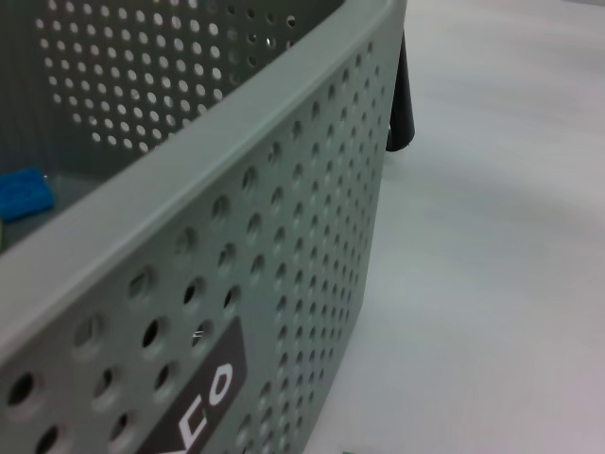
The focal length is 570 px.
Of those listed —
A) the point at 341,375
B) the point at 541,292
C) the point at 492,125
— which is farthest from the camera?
the point at 492,125

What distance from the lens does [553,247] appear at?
309 millimetres

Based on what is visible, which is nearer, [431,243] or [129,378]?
[129,378]

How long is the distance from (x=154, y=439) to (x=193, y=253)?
0.03 meters

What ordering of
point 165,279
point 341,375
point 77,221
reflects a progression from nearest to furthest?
1. point 77,221
2. point 165,279
3. point 341,375

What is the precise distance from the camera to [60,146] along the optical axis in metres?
0.34

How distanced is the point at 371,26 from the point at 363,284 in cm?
13.9

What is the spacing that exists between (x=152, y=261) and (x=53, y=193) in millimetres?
285

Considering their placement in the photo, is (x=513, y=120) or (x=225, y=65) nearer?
(x=225, y=65)

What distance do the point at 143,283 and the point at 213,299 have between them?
0.070 ft

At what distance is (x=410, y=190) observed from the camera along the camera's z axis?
13.83 inches

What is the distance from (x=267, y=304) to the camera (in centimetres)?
12.7

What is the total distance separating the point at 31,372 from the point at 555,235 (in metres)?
0.30

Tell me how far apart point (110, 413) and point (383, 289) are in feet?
0.69

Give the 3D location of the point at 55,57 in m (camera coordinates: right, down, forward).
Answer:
(-0.126, -0.091, 0.304)

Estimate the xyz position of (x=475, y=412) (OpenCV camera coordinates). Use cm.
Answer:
(7.1, 7.1, 22.8)

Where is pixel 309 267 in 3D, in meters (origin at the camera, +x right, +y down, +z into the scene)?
(0.004, 0.010, 0.152)

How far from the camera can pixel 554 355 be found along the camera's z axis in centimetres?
25.1

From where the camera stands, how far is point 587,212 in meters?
0.33

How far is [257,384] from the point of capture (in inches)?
5.26

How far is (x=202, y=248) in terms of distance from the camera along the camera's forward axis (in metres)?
0.09

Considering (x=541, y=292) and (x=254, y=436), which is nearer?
(x=254, y=436)

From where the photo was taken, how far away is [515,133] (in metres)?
0.41
